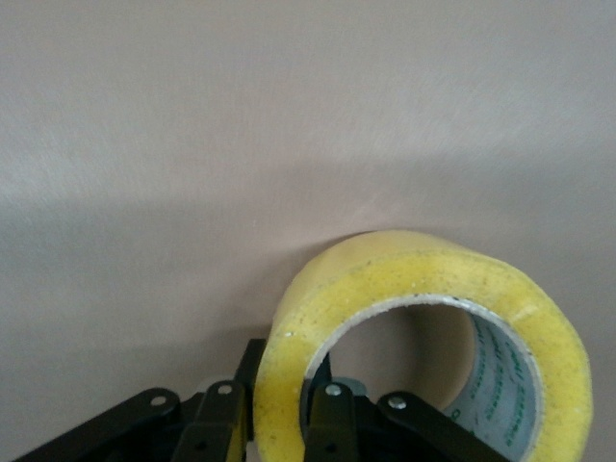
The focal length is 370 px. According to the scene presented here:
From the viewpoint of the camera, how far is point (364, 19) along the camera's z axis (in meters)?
0.16

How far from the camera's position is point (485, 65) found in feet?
0.56

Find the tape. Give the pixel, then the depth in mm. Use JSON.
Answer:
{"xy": [423, 326], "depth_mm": 180}

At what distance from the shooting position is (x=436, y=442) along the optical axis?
0.308 ft

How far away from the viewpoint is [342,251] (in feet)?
0.49

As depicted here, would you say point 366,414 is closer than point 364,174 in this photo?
Yes

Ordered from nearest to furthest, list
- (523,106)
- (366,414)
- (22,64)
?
(366,414)
(22,64)
(523,106)

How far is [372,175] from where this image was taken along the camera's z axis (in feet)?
0.56

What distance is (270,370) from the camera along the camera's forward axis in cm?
12.2

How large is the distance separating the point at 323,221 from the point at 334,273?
0.172 feet

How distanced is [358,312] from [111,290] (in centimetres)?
11.3

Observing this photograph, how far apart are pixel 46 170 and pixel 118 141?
32 mm

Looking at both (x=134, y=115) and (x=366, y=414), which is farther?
(x=134, y=115)

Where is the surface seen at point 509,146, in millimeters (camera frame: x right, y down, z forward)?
(94, -42, 176)

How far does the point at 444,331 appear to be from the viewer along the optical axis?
0.579 feet

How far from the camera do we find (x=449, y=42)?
16.6cm

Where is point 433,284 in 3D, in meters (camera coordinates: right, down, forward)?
(0.038, 0.015, 0.117)

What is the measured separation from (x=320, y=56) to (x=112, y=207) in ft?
0.36
